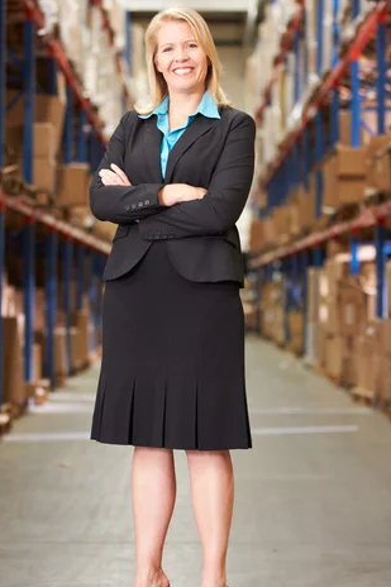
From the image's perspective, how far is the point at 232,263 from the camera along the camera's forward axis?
2908 mm

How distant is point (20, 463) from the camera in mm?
5977

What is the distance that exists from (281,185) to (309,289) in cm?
681

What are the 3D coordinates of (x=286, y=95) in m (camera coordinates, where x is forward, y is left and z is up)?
(15.81, -1.37, 2.99)

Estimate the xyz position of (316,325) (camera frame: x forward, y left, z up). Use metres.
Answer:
(12.39, -1.43, -0.38)

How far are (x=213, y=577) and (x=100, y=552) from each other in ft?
3.55

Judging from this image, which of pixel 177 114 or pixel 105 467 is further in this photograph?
pixel 105 467

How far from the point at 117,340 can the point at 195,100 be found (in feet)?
2.40

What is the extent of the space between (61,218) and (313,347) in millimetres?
4132

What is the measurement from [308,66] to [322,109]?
1.95 ft

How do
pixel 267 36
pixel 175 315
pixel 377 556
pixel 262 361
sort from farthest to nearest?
pixel 267 36
pixel 262 361
pixel 377 556
pixel 175 315

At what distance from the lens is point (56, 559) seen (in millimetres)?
3789

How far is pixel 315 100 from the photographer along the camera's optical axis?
12447 mm

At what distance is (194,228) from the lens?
9.42 feet

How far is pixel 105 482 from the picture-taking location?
5403mm

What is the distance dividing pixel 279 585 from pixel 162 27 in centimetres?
181

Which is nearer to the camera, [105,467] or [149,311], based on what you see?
[149,311]

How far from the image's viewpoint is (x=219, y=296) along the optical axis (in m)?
2.91

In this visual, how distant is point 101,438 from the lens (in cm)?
292

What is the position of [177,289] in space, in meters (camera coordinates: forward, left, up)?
(2.90, 0.05, 0.01)

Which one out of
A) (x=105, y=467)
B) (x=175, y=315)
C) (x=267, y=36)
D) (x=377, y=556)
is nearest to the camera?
(x=175, y=315)

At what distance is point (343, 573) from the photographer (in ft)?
11.8

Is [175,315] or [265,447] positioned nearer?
[175,315]
